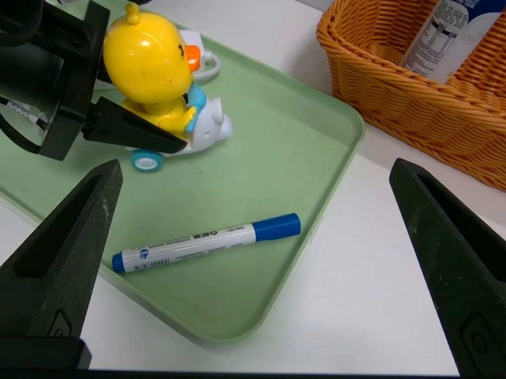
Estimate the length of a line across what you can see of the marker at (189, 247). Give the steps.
Real size ≈ 14.5 cm
Edges: (111, 264), (300, 223)
Apparent size = √((300 - 111)² + (264 - 223)²) = 193 px
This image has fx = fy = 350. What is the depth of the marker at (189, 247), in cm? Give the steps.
Distance = focal length · real size / apparent size = 350 · 14.5 / 193 = 26.3 cm
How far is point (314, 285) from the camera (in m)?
0.269
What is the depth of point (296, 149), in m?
0.338
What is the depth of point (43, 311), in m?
0.066
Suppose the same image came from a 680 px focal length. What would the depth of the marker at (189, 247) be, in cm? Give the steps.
Distance = focal length · real size / apparent size = 680 · 14.5 / 193 = 51.1 cm
